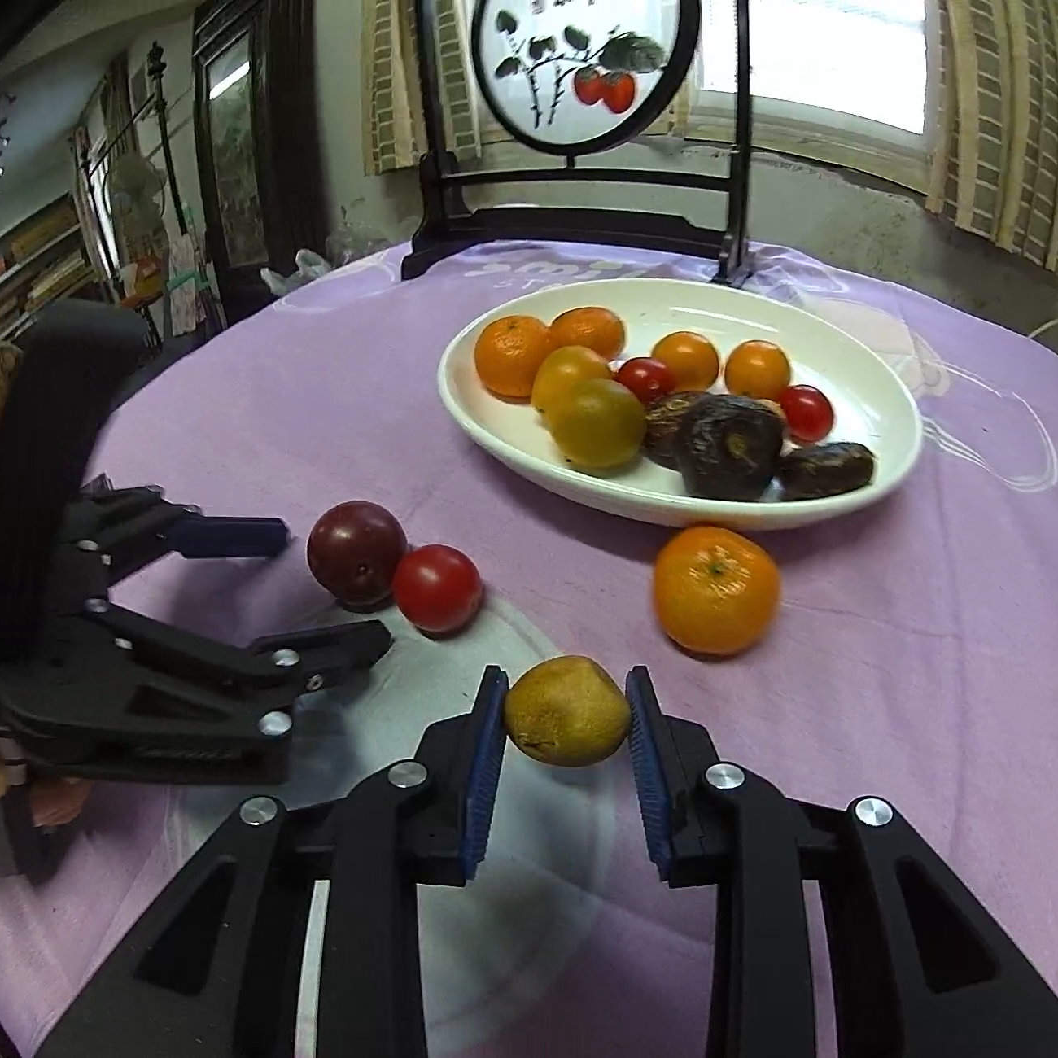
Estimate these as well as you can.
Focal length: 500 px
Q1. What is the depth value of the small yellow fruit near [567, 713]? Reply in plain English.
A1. In camera coordinates, the small yellow fruit near [567, 713] has a depth of 10.2 centimetres.

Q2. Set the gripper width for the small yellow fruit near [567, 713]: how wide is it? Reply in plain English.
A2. The physical width of the small yellow fruit near [567, 713] comes out to 2.6 centimetres.

